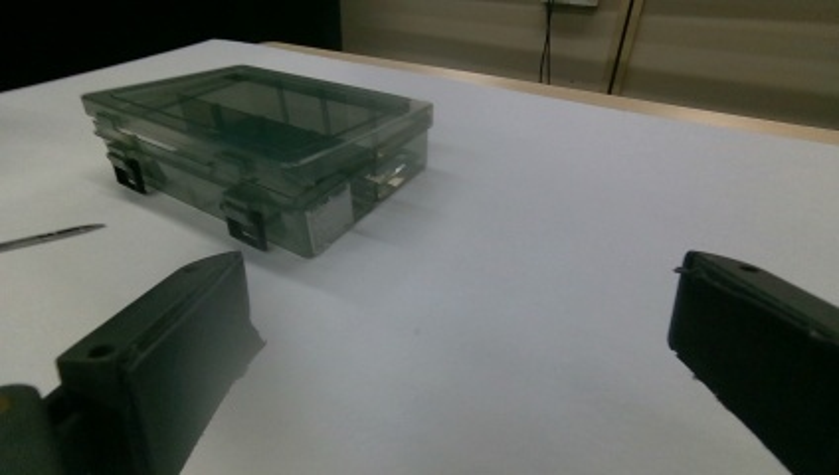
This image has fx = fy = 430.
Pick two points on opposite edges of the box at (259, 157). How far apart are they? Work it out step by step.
Actual size ~ 20.2 cm
Opposite edges: (96, 125), (401, 186)
Size in pixels = sqrt((401 - 96)**2 + (186 - 125)**2) = 311 px
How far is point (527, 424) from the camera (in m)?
0.159
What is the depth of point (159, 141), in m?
0.251
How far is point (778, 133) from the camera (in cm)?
40.2
